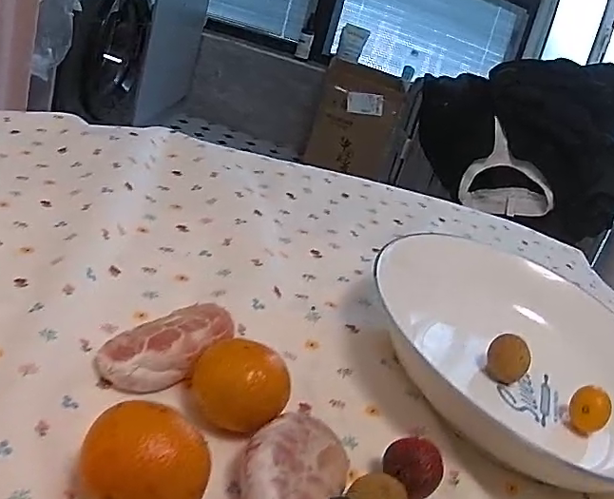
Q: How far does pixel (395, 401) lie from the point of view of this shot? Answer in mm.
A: 334 mm
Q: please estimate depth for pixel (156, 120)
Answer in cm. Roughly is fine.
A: 256 cm
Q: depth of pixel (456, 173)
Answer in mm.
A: 1275 mm
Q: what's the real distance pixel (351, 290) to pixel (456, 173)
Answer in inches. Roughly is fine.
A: 36 in
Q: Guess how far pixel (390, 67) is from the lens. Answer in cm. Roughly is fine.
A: 285 cm
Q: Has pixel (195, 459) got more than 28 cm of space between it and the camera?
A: no
